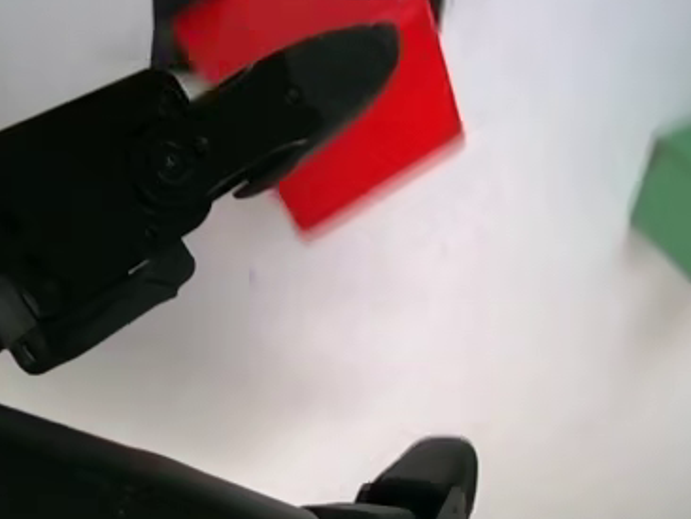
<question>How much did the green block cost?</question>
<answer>The photo can't tell us what the green block cost.</answer>
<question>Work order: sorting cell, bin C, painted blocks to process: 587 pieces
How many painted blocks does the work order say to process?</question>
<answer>587 pieces</answer>
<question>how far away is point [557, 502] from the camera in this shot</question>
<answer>It's about 22.7 inches away.</answer>
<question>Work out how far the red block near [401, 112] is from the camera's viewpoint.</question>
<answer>Approximately 7.1 inches.</answer>
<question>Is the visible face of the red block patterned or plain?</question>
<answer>It is plain, with no visible pattern.</answer>
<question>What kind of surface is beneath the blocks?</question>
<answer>A plain, whitish surface</answer>
